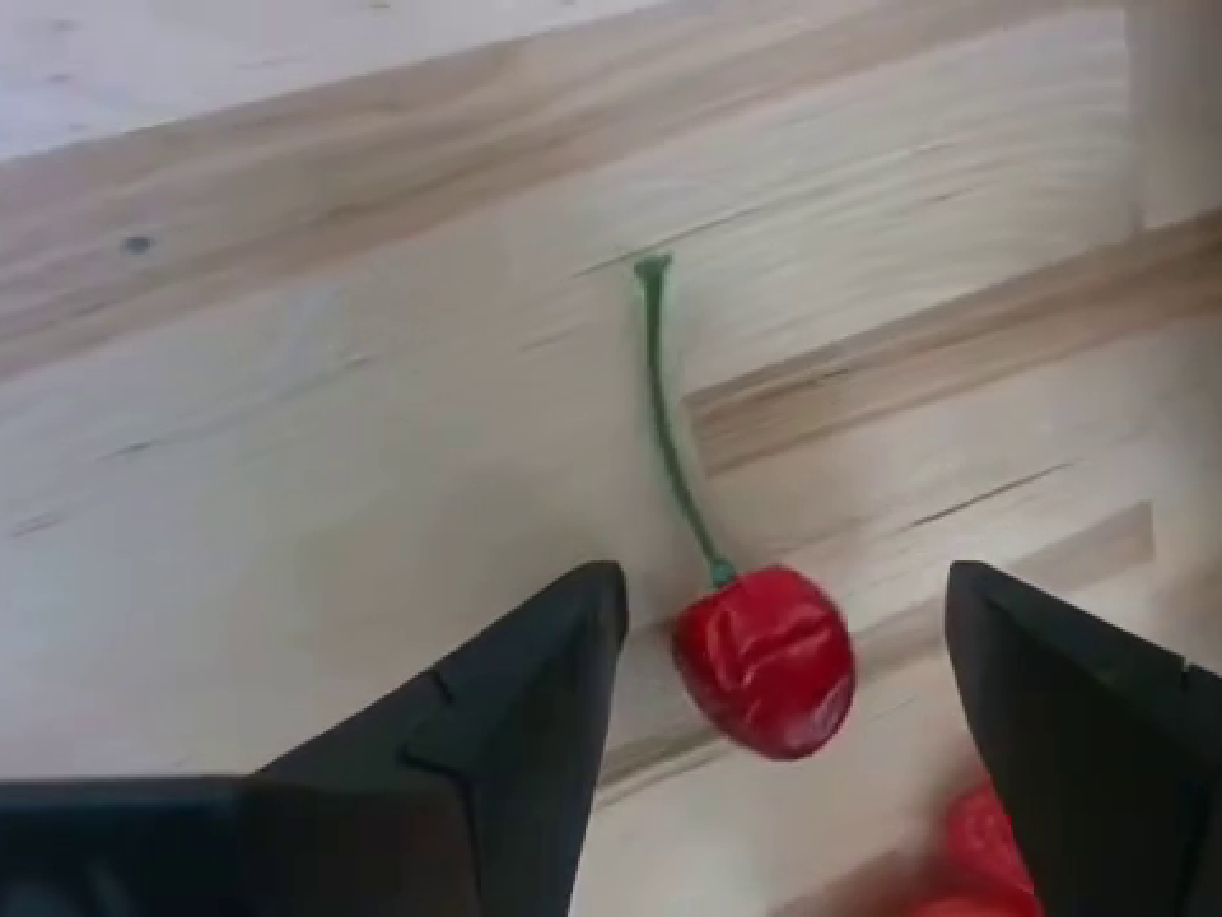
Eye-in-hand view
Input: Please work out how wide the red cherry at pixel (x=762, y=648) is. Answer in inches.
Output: 0.8
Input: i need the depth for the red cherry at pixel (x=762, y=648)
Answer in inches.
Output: 4.1
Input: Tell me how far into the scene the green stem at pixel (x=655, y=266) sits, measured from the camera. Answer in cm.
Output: 9.8
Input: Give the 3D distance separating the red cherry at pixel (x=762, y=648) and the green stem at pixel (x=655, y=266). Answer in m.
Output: 0.049
